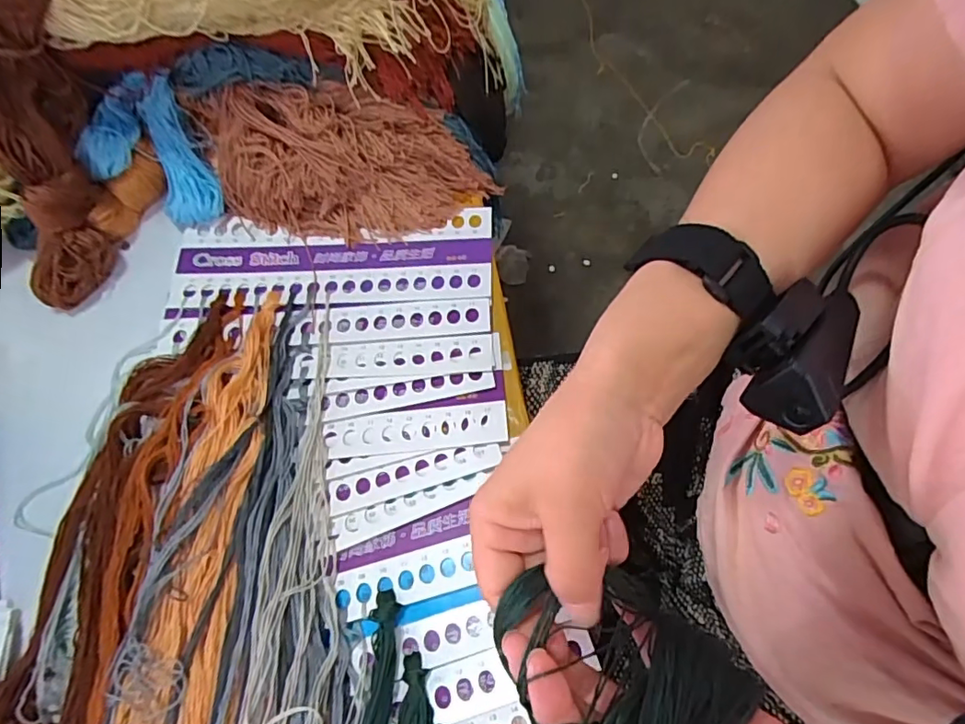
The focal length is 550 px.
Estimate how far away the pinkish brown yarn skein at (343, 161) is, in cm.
40.8
